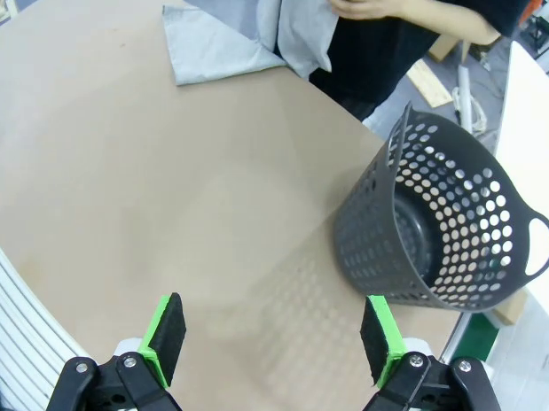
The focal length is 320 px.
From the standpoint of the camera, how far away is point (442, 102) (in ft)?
7.205

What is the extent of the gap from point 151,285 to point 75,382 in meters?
0.363

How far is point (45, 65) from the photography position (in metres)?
0.476

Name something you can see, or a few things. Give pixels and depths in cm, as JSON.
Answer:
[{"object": "black basket", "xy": [438, 228], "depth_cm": 50.6}]

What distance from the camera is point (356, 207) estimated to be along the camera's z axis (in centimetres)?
39.3

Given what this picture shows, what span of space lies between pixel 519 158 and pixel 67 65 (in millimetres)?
1155

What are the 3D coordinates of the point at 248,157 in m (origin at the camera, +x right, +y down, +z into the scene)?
(-0.041, -0.077, 0.509)

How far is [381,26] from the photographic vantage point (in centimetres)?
48.6

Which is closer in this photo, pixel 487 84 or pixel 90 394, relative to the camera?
pixel 90 394

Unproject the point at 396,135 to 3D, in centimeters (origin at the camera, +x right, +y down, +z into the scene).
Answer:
(13.3, -7.7, 32.7)

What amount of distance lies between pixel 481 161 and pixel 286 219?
30.5cm

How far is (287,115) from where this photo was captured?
554mm

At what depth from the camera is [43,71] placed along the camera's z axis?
47.2 centimetres

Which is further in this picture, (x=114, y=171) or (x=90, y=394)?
(x=114, y=171)

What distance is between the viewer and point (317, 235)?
493mm

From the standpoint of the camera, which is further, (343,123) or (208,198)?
(343,123)

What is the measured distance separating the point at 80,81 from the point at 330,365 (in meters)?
0.640

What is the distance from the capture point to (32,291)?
35.9 centimetres
